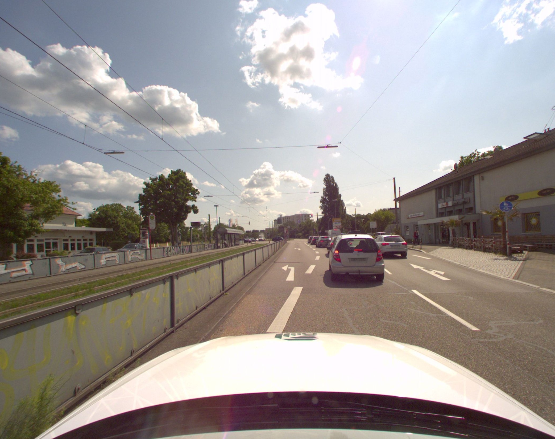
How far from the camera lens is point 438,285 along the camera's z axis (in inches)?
288

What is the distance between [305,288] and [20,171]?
1083 inches

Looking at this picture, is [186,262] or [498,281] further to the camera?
[186,262]

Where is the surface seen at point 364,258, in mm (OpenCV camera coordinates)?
(2759, 1234, 7953)

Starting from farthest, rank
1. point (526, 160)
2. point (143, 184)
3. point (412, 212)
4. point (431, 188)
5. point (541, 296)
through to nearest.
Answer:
point (143, 184), point (412, 212), point (431, 188), point (526, 160), point (541, 296)

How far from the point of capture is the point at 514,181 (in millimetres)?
19143

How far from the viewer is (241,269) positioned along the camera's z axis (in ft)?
28.6

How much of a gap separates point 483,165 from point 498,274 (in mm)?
18316

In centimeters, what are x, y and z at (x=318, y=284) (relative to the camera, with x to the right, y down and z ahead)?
(131, 202, 795)

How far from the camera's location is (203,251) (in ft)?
102

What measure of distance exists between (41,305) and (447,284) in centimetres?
1142

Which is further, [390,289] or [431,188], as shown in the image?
[431,188]

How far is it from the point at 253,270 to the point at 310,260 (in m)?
5.79

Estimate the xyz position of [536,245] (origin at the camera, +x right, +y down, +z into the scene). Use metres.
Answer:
(15.07, 1.52, 14.06)

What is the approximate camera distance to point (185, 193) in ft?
146

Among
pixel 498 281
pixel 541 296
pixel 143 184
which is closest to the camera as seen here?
pixel 541 296

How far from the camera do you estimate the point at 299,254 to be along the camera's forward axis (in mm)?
21498

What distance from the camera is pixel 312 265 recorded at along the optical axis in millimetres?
13207

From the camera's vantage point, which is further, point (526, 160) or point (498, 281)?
point (526, 160)

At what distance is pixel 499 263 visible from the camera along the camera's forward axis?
1086cm

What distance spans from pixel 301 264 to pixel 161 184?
36.0 m

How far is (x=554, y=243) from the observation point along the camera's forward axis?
14.1 m

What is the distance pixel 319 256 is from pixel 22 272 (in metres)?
15.7
